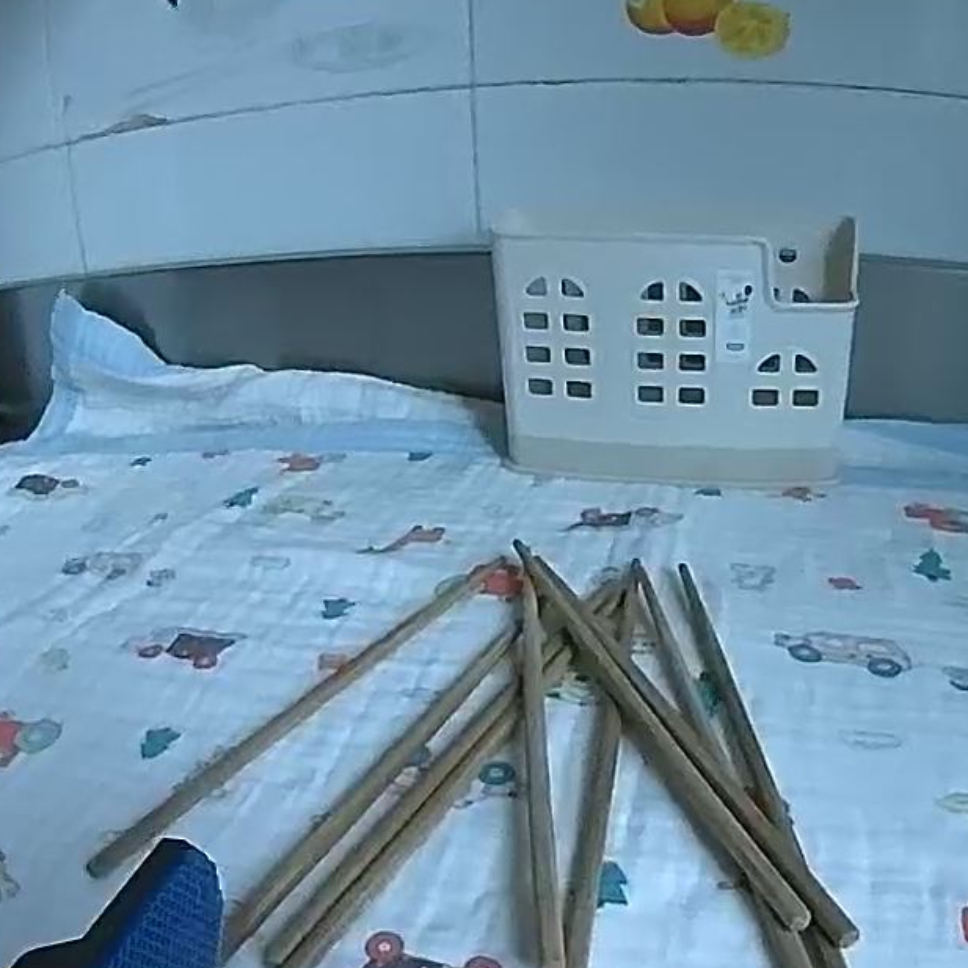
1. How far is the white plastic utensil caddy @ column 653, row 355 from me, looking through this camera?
~50 centimeters
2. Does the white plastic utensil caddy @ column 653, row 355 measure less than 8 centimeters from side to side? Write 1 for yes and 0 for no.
0
